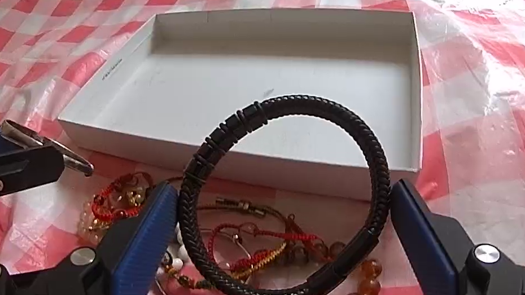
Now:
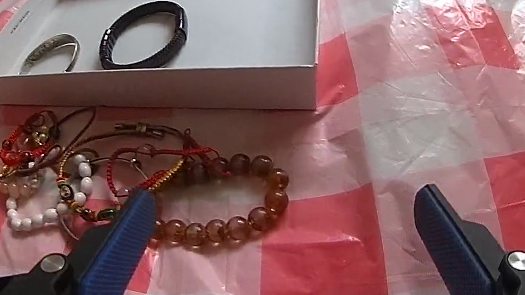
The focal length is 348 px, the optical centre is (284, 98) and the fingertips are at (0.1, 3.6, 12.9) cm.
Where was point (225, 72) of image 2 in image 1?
[332, 167]
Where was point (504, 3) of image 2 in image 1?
out of view
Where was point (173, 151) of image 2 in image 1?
[276, 234]
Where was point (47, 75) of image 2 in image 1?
[145, 138]
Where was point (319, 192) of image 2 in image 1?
[408, 282]
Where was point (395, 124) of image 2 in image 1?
[481, 227]
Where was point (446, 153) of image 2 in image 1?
[521, 255]
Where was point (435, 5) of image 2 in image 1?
[522, 109]
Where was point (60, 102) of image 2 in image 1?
[155, 162]
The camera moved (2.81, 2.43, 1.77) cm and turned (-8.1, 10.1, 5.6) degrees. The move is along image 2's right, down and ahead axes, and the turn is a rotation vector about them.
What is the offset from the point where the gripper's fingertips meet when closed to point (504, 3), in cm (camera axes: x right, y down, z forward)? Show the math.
In image 1: out of view, so can't triangulate
Estimated depth ≈ 21.5 cm
Right of the camera ≈ 16.5 cm
Down from the camera ≈ -7.2 cm
Offset = (right, down, depth) − fingertips = (16.5, -7.2, 21.5) − (0.1, 3.6, 12.9) = (16.4, -10.8, 8.6) cm
Would closing now pinch that exact spot? no
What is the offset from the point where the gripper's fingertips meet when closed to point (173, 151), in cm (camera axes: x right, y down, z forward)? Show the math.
In image 1: (276, 234)
Lens distortion: too large to triangulate
Estimated depth ≈ 18.0 cm
Right of the camera ≈ -6.0 cm
Down from the camera ≈ 2.9 cm
Offset = (right, down, depth) − fingertips = (-6.0, 2.9, 18.0) − (0.1, 3.6, 12.9) = (-6.1, -0.7, 5.1) cm
Would closing now pinch that exact spot? no
